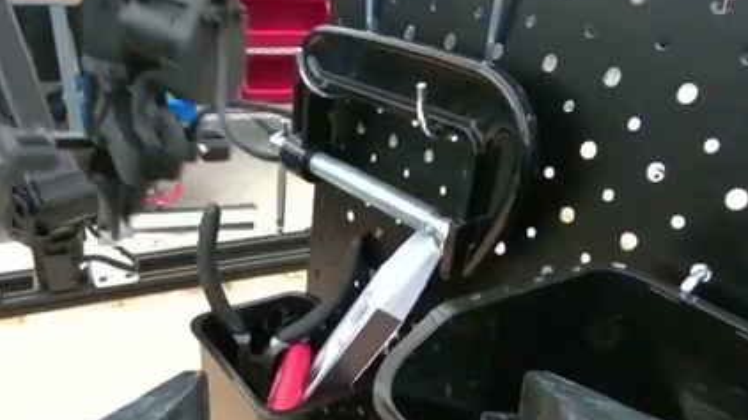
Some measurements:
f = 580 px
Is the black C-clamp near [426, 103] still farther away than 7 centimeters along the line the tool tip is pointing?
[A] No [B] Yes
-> [B] Yes
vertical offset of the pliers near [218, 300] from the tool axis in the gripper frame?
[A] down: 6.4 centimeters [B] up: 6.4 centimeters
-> [A] down: 6.4 centimeters
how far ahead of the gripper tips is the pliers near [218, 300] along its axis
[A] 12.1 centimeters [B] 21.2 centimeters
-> [B] 21.2 centimeters
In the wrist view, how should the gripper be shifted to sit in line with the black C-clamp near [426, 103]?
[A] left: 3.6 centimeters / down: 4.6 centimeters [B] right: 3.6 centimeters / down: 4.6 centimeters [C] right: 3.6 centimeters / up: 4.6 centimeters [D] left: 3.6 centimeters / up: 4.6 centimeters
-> [C] right: 3.6 centimeters / up: 4.6 centimeters
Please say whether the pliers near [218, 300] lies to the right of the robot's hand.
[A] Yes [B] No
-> [B] No
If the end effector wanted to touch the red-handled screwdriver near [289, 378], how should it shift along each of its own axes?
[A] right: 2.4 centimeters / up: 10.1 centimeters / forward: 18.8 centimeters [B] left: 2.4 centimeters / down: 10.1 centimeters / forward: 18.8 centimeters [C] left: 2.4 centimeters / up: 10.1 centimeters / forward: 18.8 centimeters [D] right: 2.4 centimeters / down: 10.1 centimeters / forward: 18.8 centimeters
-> [B] left: 2.4 centimeters / down: 10.1 centimeters / forward: 18.8 centimeters
